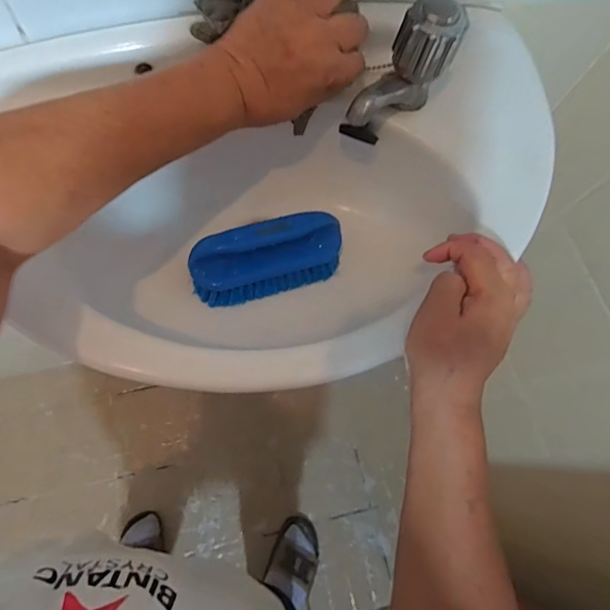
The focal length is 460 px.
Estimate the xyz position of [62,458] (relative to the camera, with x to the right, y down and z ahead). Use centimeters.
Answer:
(-65.2, 40.2, 122.3)

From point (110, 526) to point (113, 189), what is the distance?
114.4 cm

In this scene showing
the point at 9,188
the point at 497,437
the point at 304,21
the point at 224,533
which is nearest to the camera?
the point at 9,188

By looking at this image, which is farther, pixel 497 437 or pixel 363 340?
pixel 497 437

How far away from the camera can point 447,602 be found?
0.308 metres

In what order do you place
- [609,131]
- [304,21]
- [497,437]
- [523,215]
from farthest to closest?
1. [497,437]
2. [609,131]
3. [523,215]
4. [304,21]

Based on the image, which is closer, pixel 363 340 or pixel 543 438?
pixel 363 340

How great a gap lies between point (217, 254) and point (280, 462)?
968mm

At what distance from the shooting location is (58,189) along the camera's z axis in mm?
236

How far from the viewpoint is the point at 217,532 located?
1208 millimetres

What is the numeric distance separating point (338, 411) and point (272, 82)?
1045 mm

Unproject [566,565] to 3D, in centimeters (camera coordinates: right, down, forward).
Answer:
(40.4, 40.2, 81.7)

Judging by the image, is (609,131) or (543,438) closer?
(609,131)

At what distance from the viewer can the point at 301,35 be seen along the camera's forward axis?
30.8 cm

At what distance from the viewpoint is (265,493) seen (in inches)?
48.90

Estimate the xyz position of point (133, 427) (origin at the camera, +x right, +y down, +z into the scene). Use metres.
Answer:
(-0.471, 0.320, 1.246)

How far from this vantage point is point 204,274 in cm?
41.1

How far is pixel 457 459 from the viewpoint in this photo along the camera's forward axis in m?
0.317

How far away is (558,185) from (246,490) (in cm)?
100.8

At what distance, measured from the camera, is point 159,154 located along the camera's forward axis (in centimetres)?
29.5

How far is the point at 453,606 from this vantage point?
30.6cm

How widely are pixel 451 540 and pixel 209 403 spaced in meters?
1.040

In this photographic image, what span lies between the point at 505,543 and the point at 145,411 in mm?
873
